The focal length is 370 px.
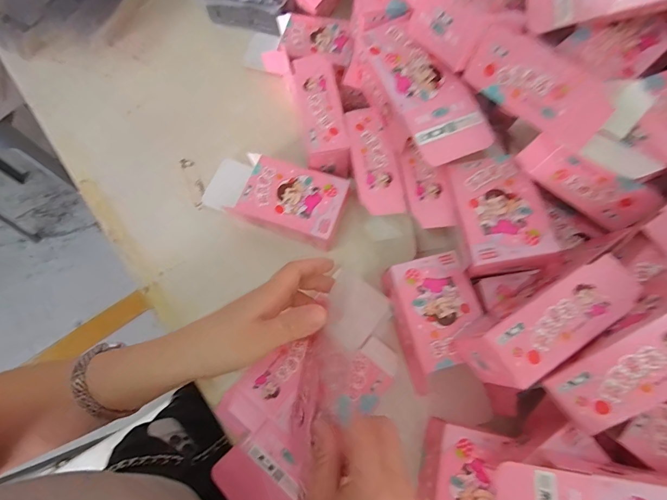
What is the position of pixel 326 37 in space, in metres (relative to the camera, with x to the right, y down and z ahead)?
(-0.008, -0.266, 0.466)

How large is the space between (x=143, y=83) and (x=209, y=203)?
20.7 centimetres

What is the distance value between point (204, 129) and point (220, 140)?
29 millimetres

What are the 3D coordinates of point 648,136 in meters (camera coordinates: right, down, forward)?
(0.257, -0.093, 0.304)

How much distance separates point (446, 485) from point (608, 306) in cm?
19.2

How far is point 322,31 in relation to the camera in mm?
468

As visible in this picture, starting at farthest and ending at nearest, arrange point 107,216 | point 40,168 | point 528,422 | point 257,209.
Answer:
1. point 40,168
2. point 107,216
3. point 257,209
4. point 528,422

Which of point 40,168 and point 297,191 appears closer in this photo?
point 297,191

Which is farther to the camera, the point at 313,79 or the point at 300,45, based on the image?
the point at 300,45

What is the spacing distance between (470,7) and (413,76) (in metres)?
0.070

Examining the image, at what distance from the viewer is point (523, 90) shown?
0.302 metres

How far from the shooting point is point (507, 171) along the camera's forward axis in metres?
0.353

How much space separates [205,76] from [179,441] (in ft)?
1.562

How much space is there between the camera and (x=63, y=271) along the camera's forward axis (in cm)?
122.1

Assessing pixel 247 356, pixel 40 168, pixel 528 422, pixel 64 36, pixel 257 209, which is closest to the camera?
pixel 247 356

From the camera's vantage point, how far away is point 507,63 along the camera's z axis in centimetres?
30.8

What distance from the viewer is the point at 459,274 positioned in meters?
0.365

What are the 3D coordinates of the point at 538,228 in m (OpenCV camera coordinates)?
(0.180, -0.019, 0.327)

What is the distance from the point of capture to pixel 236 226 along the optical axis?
42.3 centimetres

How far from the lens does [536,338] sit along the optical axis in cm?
27.6

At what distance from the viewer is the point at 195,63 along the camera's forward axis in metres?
0.507

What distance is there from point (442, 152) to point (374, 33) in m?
0.147

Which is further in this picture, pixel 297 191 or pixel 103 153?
pixel 103 153
